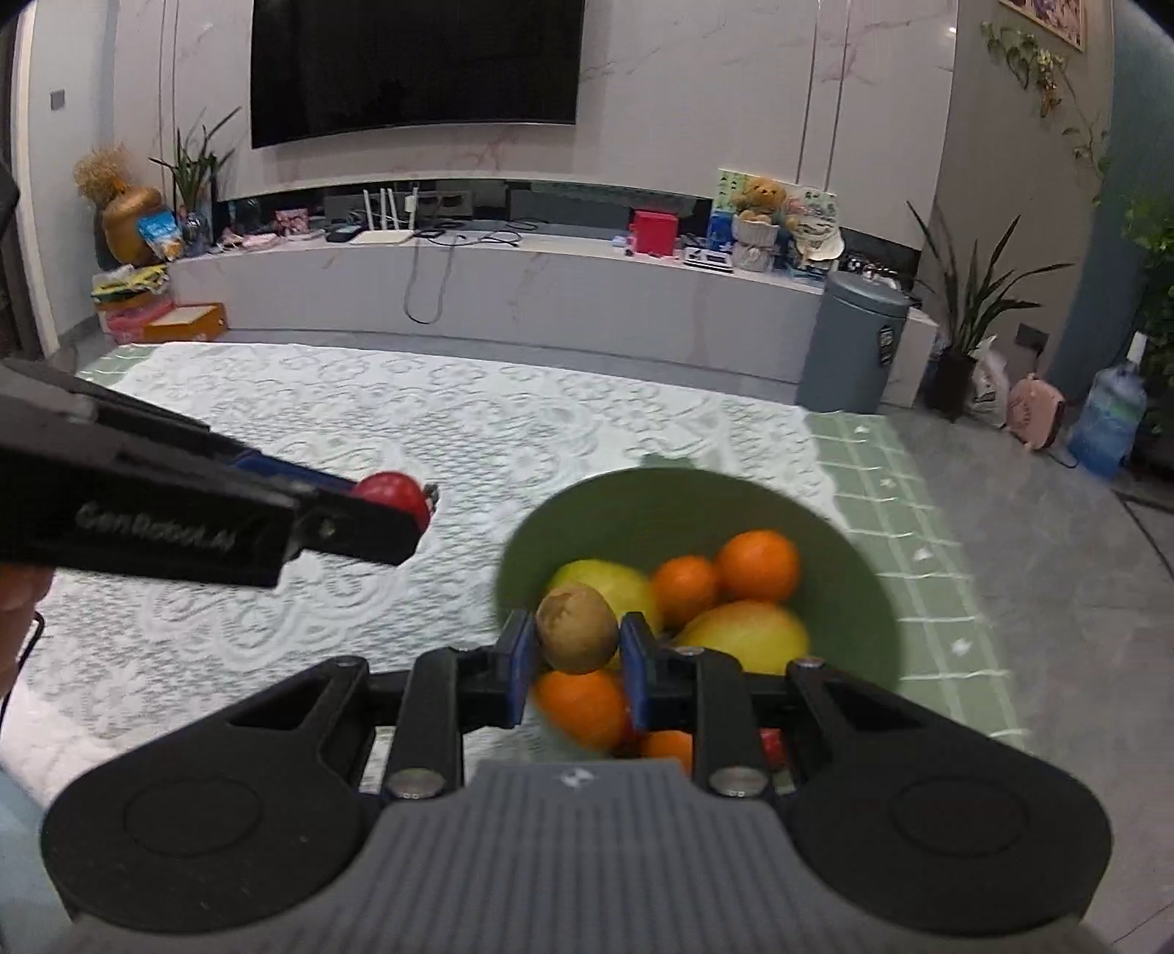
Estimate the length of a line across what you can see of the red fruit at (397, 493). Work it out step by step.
Real size ≈ 2.5 cm
Endpoints: (365, 477), (431, 512)
Size in pixels = sqrt((431 - 365)^2 + (512 - 477)^2) = 75 px
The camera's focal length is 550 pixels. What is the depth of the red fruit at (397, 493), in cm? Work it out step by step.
Distance from the camera = focal length * real size / size in pixels = 550 * 2.5 / 75 = 18.3 cm
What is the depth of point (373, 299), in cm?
164.7
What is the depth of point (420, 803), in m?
0.05
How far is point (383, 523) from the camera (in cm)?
15.7
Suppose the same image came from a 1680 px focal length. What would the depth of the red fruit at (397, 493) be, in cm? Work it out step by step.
Distance from the camera = focal length * real size / size in pixels = 1680 * 2.5 / 75 = 56.0 cm
